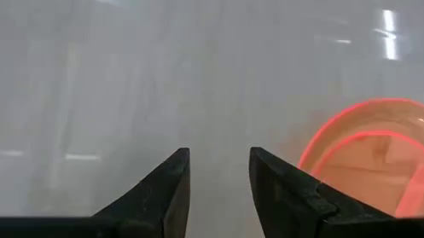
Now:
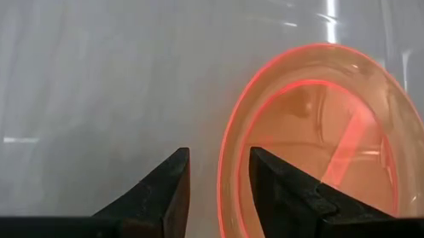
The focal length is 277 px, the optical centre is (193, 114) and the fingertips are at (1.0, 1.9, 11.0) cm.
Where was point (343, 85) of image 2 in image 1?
[411, 137]
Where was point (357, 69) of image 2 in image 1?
[423, 123]
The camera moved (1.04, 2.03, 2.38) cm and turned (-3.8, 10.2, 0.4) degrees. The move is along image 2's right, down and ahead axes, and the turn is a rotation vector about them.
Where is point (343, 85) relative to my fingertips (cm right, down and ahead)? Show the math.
Match in image 1: (411, 137)
Lens distortion: small
Corrected for the turn = (411, 137) rotated by (3.8, -10.2, -0.4) degrees = (340, 116)
Shift in y = 116 - 85 = 31 px
Pixels from centre = 116 - 114 = 2 px
Depth = (focal length * move down - pixels from centre * move ahead) / shift = (277 * 2.03 - 2 * 2.38) / 31 = (562.31 - 4.76) / 31 = 557.55 / 31 = 18.0 cm
Right of the camera = (x - centre x) * depth / focal length = (343 - 193) * 18.0 / 277 = 9.7 cm
Down from the camera = (y - centre y) * depth / focal length = (85 - 114) * 18.0 / 277 = -1.9 cm
Offset = (right, down, depth) - fingertips = (9.7, -1.9, 18.0) - (1.0, 1.9, 11.0) = (8.7, -3.8, 7.0) cm
Would closing now pinch that exact spot? no
